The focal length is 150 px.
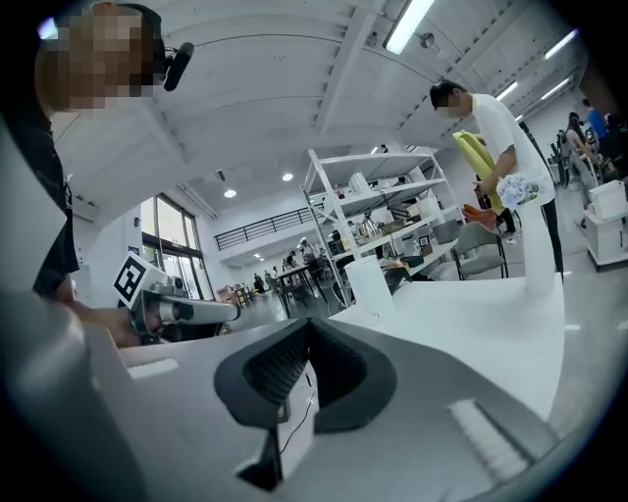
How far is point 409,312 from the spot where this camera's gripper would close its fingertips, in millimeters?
553

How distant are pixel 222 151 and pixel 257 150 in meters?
0.468

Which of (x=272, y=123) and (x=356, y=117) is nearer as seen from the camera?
(x=272, y=123)

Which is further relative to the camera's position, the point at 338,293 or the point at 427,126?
the point at 427,126

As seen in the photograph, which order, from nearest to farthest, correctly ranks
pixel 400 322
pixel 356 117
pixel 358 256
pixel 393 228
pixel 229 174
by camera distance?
pixel 400 322 → pixel 358 256 → pixel 393 228 → pixel 356 117 → pixel 229 174

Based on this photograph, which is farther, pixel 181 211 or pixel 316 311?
pixel 181 211

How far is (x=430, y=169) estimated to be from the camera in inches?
153.73

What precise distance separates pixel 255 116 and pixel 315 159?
3.555 ft

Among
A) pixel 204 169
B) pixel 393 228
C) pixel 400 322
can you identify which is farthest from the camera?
pixel 204 169

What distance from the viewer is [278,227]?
610.4 cm

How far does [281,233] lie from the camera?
6.079m

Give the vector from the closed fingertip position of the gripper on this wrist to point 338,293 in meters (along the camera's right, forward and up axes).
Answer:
(0.376, 1.910, -0.623)

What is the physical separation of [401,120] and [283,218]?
17.109ft

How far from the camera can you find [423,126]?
233.7 cm

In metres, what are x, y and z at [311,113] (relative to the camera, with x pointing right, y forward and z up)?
(-0.002, 1.630, 1.804)

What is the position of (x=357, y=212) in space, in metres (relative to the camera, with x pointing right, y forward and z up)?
(0.584, 1.825, 0.426)

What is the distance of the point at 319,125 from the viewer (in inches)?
69.42

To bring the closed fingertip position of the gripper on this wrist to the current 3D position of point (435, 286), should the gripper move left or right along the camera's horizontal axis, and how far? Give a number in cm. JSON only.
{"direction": "right", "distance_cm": 55.7}

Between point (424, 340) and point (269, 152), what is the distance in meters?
2.282

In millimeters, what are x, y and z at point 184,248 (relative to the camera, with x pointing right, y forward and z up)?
(-4298, 4156, -101)

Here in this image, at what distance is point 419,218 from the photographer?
1363 millimetres

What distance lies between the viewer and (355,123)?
201.5 centimetres

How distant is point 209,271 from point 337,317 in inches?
249.59

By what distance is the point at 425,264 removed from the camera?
48.38 inches

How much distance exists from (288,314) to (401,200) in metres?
2.576

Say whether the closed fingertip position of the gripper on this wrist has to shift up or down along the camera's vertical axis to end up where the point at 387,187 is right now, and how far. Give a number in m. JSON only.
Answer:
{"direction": "up", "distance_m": 0.623}

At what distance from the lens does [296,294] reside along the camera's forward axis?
345.8cm
